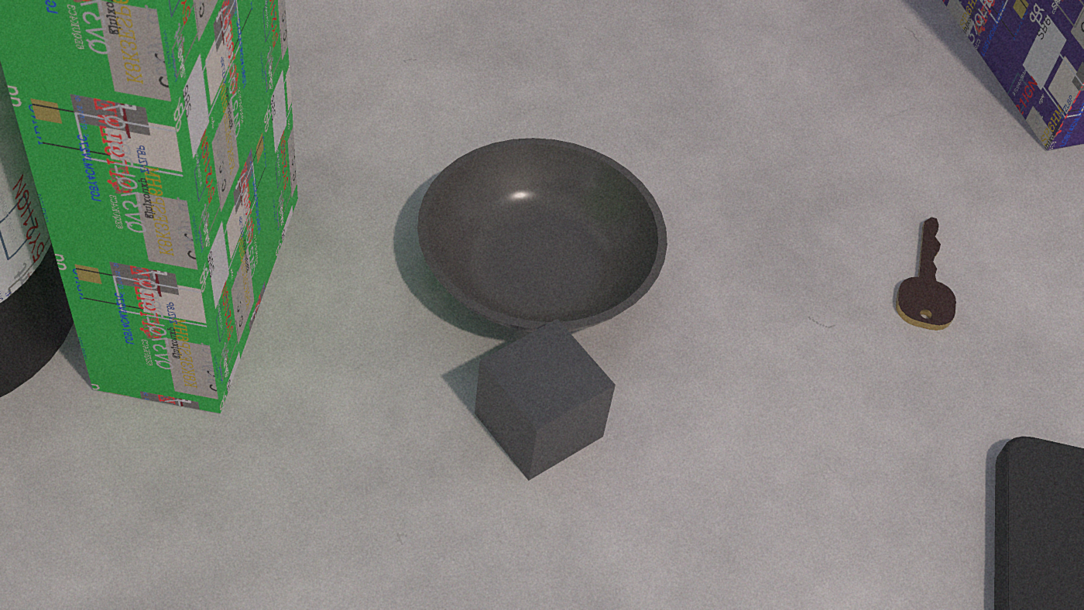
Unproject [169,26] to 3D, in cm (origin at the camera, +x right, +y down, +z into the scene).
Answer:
(-8.4, -6.3, 32.2)

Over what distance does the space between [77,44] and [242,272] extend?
122 millimetres

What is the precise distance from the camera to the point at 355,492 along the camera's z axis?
16.83 inches

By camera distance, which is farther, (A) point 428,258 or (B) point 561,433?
(A) point 428,258

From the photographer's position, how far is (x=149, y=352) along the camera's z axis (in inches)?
16.47

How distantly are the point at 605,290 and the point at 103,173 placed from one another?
0.589 ft

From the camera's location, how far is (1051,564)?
0.42 m

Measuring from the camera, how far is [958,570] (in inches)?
16.95

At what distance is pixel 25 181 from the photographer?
39.7 centimetres

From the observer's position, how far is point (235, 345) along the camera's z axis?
17.42 inches

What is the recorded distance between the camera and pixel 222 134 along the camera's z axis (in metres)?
0.38

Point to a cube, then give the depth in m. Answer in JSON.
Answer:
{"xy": [543, 398], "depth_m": 0.419}

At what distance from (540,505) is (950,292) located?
0.17 meters

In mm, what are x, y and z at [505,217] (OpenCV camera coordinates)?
(-12, -30, 494)

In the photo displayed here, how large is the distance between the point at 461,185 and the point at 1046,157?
0.23m

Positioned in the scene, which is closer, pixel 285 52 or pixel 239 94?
pixel 239 94

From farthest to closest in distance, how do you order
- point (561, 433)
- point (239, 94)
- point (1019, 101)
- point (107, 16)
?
point (1019, 101), point (561, 433), point (239, 94), point (107, 16)

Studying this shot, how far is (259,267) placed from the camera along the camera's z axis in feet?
1.50
